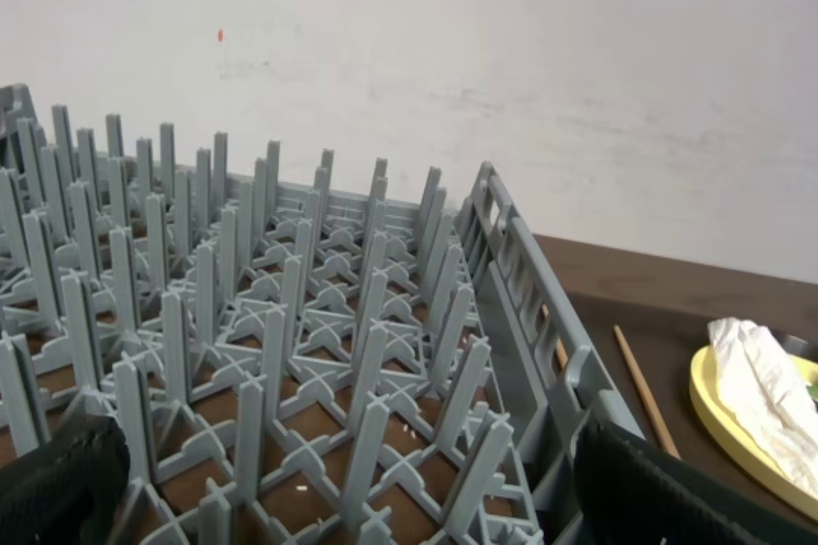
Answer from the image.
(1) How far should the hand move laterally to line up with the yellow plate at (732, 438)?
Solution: Right by 26 cm
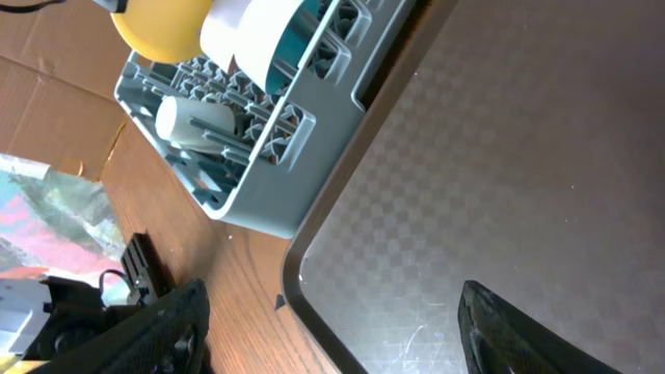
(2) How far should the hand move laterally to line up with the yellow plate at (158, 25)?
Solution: Left by 21 cm
